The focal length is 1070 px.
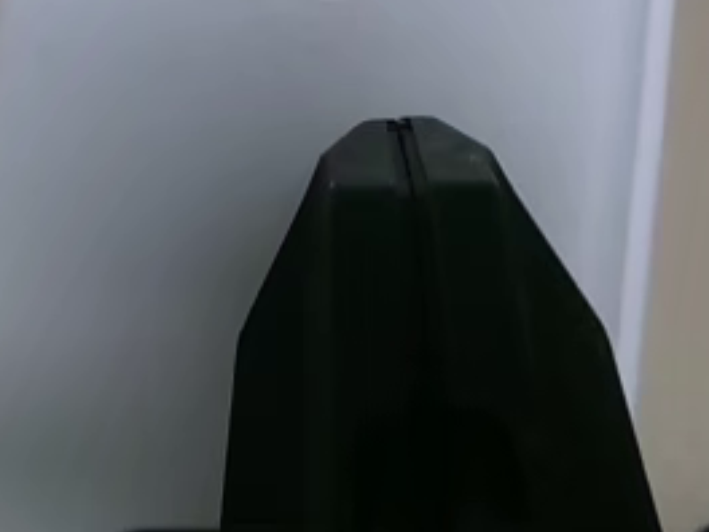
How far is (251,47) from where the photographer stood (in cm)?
14.0

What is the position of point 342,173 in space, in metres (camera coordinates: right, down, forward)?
(-0.001, -0.008, 0.094)

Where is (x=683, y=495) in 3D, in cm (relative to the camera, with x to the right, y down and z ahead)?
(4.0, 2.8, 13.7)

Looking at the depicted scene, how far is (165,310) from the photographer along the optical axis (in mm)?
134

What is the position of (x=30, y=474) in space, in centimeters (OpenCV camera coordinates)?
(-4.0, 2.6, 13.5)

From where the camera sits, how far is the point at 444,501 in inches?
2.77

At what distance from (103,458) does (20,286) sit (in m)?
0.02

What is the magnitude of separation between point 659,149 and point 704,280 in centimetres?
1.8

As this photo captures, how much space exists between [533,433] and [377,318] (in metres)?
0.01

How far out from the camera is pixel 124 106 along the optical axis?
138 millimetres

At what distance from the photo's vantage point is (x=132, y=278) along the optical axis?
0.446ft

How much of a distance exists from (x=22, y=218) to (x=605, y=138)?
0.08m

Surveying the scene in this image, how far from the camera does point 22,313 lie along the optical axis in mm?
136

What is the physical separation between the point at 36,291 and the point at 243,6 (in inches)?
1.82

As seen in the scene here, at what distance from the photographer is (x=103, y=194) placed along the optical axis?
137 mm

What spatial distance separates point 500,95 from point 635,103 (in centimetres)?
1.8

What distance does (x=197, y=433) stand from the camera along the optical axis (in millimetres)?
131

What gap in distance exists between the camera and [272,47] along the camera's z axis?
0.460 feet
